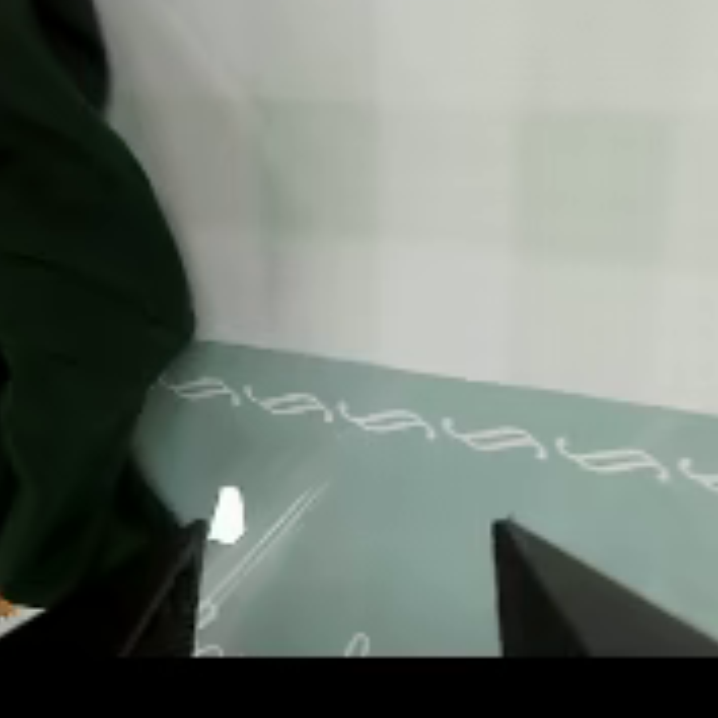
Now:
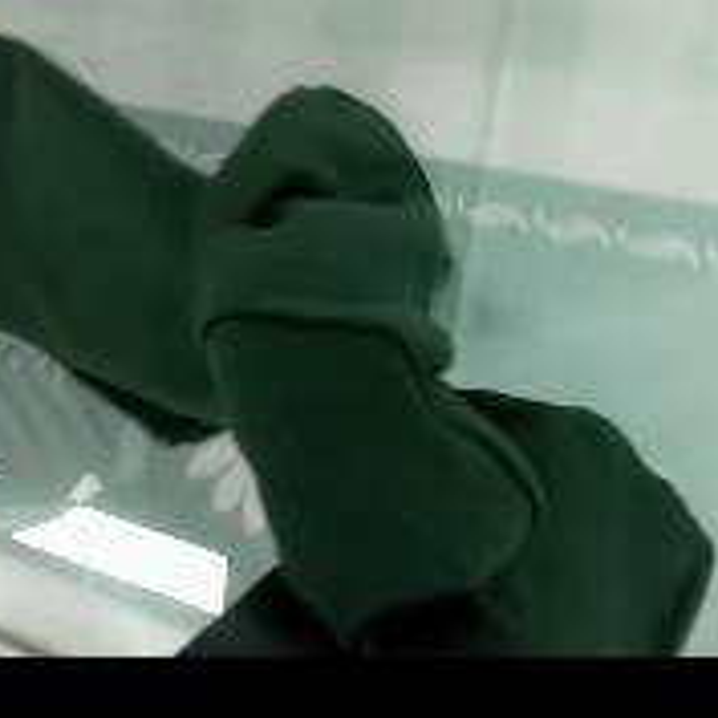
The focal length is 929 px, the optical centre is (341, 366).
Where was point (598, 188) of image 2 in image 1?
[232, 340]
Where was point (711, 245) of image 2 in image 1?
[360, 399]
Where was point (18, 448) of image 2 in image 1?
out of view
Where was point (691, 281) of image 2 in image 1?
[350, 439]
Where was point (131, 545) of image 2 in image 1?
out of view
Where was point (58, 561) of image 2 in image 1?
out of view
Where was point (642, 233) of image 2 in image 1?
[288, 387]
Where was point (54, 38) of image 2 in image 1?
out of view
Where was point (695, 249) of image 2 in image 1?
[345, 404]
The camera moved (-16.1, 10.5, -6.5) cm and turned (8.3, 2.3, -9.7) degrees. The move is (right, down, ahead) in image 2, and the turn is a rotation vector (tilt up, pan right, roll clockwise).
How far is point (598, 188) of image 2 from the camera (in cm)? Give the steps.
In image 1: (232, 340)
Lens distortion: small
Without the rotation = (232, 340) rotated by (-8.3, -2.3, 9.7) degrees = (188, 453)
Disparity in x = 188 - 598 = -410 px
Pixels from centre = 188 - 341 = -153 px
Depth = (focal length · move right - pixels from centre · move ahead) / disparity = (929 · (-16.1) - (-153) · (-6.5)) / (-410) = (-14956.9 - 994.5) / (-410) = -15951.4 / (-410) = 38.9 cm
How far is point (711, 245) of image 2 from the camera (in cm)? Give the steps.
In image 1: (360, 399)
Lens distortion: small
Without the rotation = (360, 399) rotated by (-8.3, -2.3, 9.7) degrees = (305, 534)
Disparity in x = 305 - 711 = -406 px
Pixels from centre = 305 - 341 = -36 px
Depth = (focal length · move right - pixels from centre · move ahead) / disparity = (929 · (-16.1) - (-36) · (-6.5)) / (-406) = (-14956.9 - 234) / (-406) = -15190.9 / (-406) = 37.4 cm
